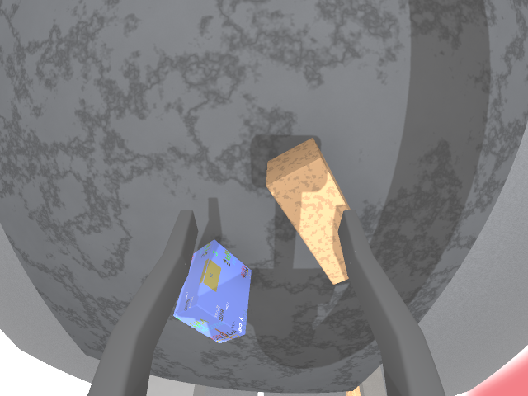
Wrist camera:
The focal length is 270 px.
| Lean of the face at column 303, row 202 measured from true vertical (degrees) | 90 |
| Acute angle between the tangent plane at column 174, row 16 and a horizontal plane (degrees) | 0 |
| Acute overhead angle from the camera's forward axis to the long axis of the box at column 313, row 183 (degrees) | 35 |
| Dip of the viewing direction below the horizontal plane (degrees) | 59 |
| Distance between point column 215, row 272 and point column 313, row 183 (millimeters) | 105 |
